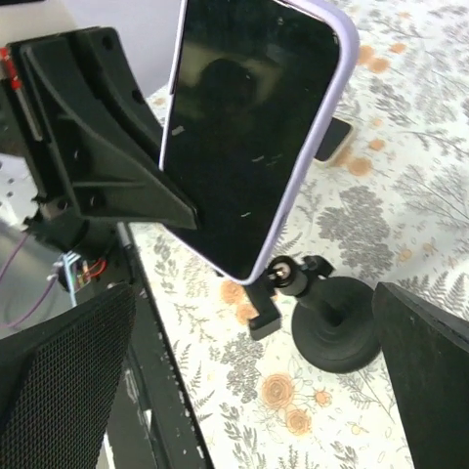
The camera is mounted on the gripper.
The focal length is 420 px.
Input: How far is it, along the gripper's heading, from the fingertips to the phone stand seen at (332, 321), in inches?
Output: 5.9 in.
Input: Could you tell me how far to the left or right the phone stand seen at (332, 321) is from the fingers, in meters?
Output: Right 0.084 m.
